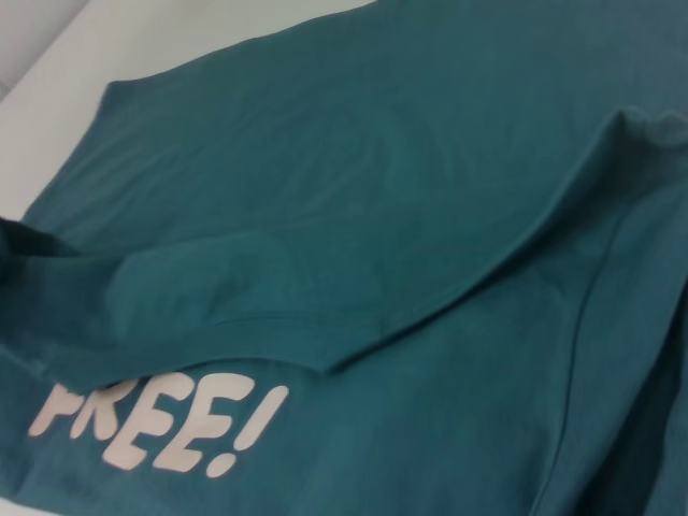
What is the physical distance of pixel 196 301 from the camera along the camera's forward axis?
386mm

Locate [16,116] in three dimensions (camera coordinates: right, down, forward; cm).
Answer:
(-41.2, -17.8, 81.4)

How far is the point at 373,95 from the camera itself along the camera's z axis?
448 mm

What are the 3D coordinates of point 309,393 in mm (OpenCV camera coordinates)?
(-19, 62, 300)

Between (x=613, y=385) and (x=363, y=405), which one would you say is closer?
(x=613, y=385)

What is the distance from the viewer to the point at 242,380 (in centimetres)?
32.5

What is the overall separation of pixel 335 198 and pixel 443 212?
7.8cm

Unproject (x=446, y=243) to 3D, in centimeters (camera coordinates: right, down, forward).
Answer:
(4.8, -0.8, 32.4)

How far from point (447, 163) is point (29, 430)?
28.5 centimetres

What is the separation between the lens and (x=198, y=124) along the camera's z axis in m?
0.546

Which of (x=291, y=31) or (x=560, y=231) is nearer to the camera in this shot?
(x=560, y=231)

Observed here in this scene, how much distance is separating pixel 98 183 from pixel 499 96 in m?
0.351

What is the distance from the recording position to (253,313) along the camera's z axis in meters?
0.355

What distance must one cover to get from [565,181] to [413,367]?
0.110m

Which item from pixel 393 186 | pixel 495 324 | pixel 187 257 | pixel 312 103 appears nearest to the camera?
pixel 495 324

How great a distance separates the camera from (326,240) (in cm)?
36.8

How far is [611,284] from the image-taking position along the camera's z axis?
10.41 inches

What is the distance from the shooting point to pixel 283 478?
278 millimetres

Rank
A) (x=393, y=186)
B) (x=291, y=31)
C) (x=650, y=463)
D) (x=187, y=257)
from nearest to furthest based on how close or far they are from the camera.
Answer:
1. (x=650, y=463)
2. (x=393, y=186)
3. (x=187, y=257)
4. (x=291, y=31)

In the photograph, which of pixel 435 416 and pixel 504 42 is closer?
pixel 435 416

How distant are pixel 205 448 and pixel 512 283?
0.161 meters

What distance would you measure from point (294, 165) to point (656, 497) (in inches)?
11.82

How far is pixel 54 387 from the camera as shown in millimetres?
395
